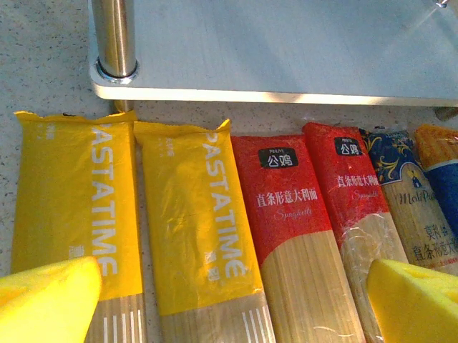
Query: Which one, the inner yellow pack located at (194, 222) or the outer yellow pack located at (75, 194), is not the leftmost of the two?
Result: the inner yellow pack
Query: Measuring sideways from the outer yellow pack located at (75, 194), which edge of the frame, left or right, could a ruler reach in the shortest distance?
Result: left
